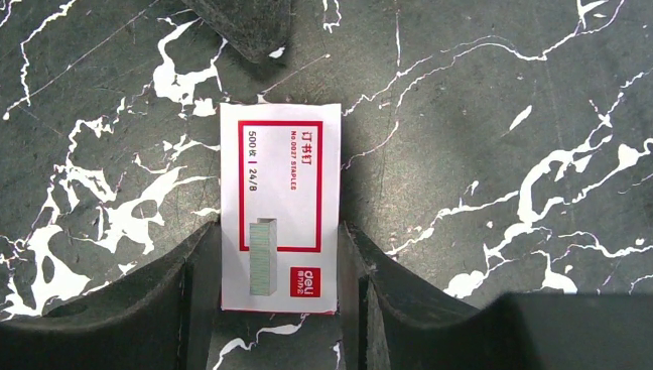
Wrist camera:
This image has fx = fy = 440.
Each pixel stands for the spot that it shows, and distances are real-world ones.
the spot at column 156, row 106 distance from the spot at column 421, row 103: 4 inches
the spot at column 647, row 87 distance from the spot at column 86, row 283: 8 inches
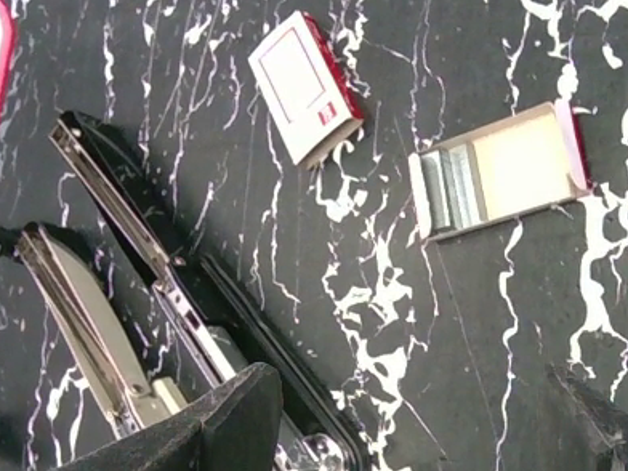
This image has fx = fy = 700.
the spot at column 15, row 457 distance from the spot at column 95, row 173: 8 inches
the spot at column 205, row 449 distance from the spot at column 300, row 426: 9 inches
